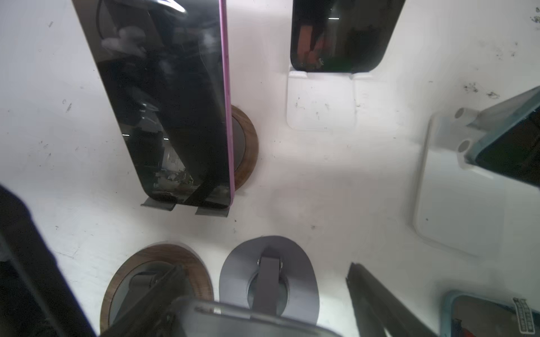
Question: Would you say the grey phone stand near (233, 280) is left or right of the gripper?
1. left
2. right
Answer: 1

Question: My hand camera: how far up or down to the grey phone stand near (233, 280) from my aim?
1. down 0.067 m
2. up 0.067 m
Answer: 1

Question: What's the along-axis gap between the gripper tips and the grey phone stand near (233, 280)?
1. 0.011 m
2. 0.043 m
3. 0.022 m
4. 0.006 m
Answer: 2

